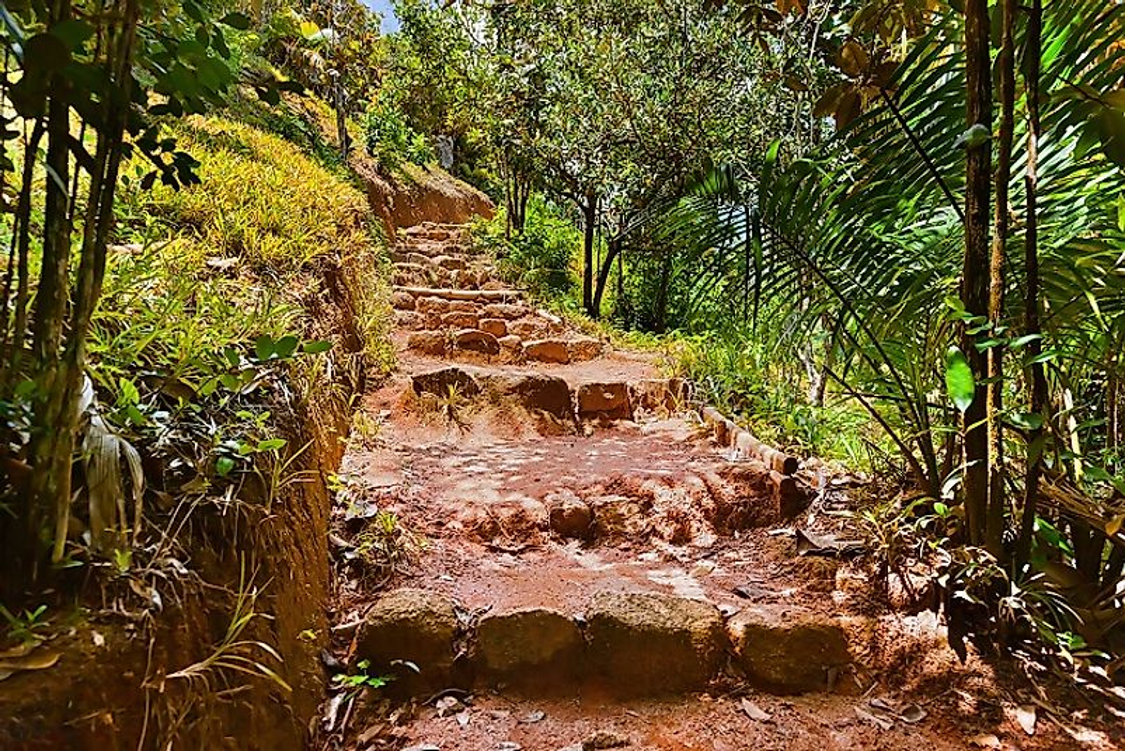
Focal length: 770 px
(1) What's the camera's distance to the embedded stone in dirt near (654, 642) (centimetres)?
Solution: Roughly 221.9 cm.
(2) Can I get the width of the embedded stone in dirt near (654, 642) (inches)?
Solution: Around 15.9 in across.
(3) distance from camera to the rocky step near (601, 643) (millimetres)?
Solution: 2230 mm.
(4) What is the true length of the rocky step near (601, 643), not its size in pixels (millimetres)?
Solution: Somewhere around 1423 mm.
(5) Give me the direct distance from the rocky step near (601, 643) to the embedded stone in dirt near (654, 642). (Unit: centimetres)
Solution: I'd say 15.4 cm.
